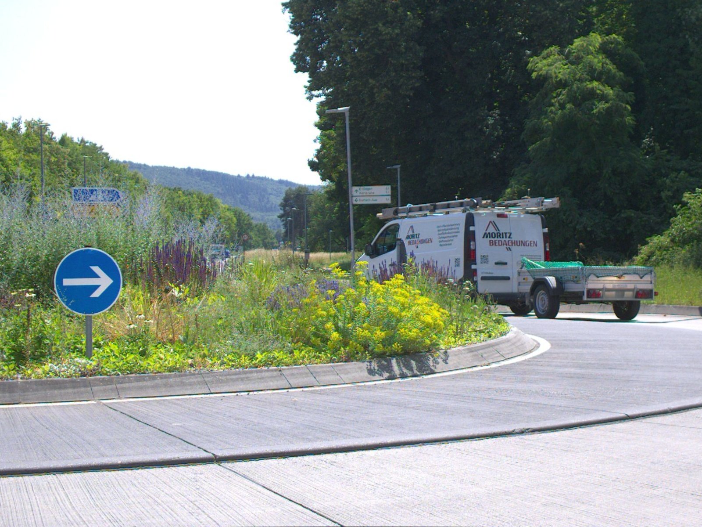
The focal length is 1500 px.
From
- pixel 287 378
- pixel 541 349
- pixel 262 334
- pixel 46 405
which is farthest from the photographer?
pixel 541 349

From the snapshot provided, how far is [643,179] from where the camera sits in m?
51.6

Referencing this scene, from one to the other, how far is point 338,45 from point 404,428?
5207 centimetres

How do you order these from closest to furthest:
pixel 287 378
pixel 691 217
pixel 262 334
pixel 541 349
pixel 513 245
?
pixel 287 378, pixel 262 334, pixel 541 349, pixel 513 245, pixel 691 217

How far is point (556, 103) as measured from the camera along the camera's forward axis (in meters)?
53.5

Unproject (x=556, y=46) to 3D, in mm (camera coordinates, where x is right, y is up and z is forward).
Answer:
(8089, 8452, 59077)

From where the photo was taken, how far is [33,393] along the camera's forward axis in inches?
501

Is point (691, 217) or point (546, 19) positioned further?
point (546, 19)

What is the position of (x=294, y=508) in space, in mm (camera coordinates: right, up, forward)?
(-298, -1287, 7951)

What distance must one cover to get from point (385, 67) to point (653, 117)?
35.3 feet

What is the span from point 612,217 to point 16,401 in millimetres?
41125

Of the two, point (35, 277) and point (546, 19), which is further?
point (546, 19)

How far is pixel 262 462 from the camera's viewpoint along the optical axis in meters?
9.21

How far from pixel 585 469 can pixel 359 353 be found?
4.82m

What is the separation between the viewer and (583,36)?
57.0 meters

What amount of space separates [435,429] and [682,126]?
5010cm

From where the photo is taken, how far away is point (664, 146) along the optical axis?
2476 inches

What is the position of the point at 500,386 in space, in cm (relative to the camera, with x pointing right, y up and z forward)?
(131, -107, 1314)

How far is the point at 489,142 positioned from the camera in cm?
5885

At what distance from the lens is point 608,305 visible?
82.9 ft

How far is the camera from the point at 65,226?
16625 millimetres

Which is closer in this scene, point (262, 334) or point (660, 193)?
point (262, 334)

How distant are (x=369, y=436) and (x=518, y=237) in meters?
17.6
